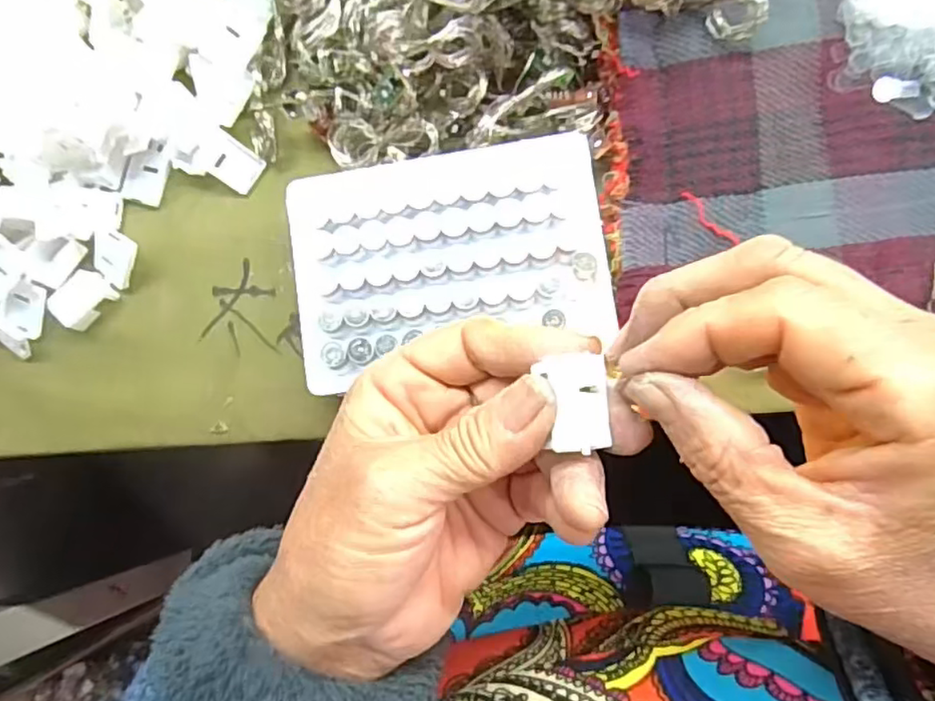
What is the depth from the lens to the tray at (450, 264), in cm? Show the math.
Edge pixels: (295, 289), (603, 235)
True size across the view ≈ 13.2 cm
Size in the image = sqrt((603 - 295)^2 + (289 - 235)^2) = 313 px
Focal length ≈ 640 px
Depth = focal length * true size / size in the image = 640 * 13.2 / 313 = 27.0 cm
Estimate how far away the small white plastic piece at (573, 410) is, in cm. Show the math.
Edge pixels: (571, 352), (571, 453)
True size across the view ≈ 2.8 cm
Size in the image = 453 - 352 = 101 px
Depth = focal length * true size / size in the image = 640 * 2.8 / 101 = 17.7 cm
